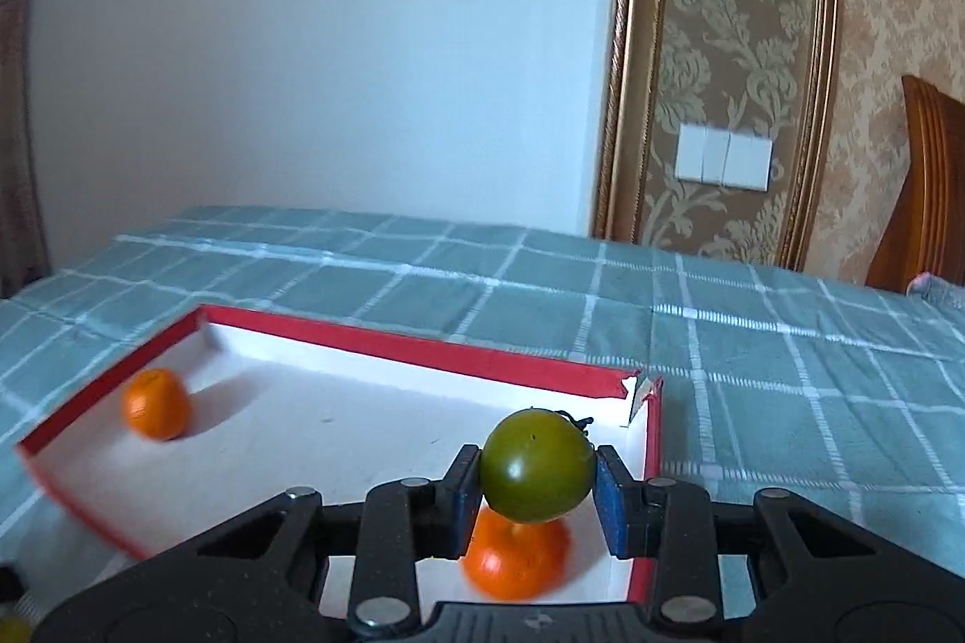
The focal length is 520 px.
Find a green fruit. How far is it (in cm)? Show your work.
Position in the image: (536, 459)
Endpoints: (537, 408), (537, 522)
Size in pixels = 522 - 408 = 114 px
Physical size: about 3.0 cm
Depth = focal length * physical size / size in pixels = 520 * 3.0 / 114 = 13.7 cm
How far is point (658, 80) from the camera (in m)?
0.721
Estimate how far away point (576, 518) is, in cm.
23.3
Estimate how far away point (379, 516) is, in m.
0.080
